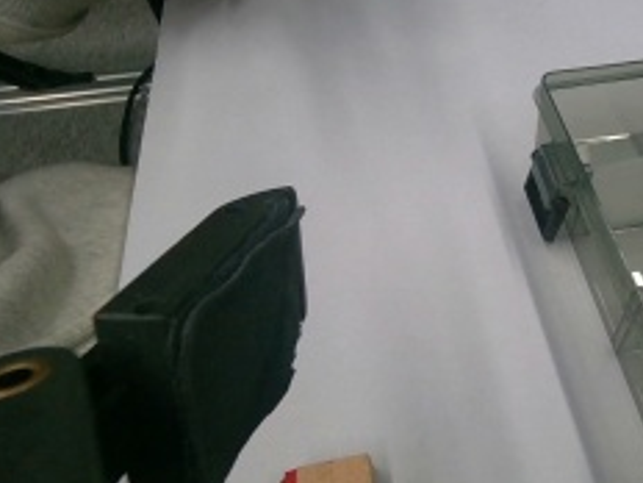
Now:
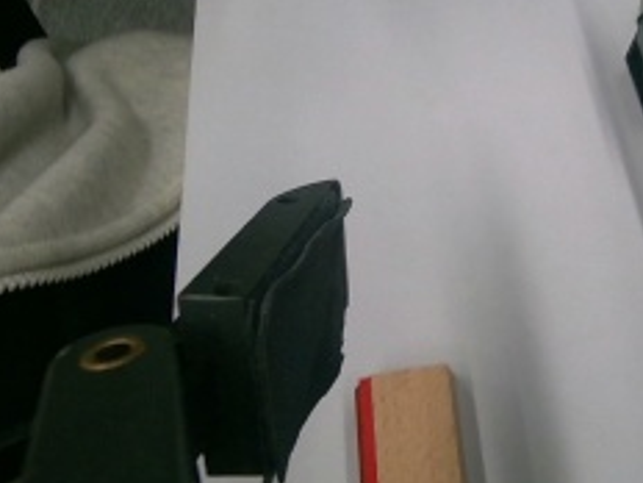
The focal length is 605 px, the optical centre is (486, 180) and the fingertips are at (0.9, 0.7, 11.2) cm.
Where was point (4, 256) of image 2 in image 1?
out of view
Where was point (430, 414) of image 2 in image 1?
out of view
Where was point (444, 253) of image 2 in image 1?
[367, 355]
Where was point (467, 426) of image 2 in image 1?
out of view
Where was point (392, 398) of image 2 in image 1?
out of view
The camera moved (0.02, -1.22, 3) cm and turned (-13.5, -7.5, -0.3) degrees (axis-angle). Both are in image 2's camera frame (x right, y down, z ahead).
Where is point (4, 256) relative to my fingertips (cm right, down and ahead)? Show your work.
Match in image 1: out of view, so can't triangulate
Depth ≈ 17.9 cm
Right of the camera ≈ -14.5 cm
Down from the camera ≈ 2.3 cm
Offset = (right, down, depth) − fingertips = (-14.5, 2.3, 17.9) − (0.9, 0.7, 11.2) = (-15.4, 1.6, 6.7) cm
Between the fingers? no
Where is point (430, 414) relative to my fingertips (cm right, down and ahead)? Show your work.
Match in image 1: out of view, so can't triangulate
Depth ≈ 14.9 cm
Right of the camera = (x − centre x) × depth / focal length = (430 − 486) × 14.9 / 605 = -1.4 cm
Down from the camera = (y − centre y) × depth / focal length = (414 − 180) × 14.9 / 605 = 5.8 cm
Offset = (right, down, depth) − fingertips = (-1.4, 5.8, 14.9) − (0.9, 0.7, 11.2) = (-2.3, 5.1, 3.7) cm
Between the fingers? no
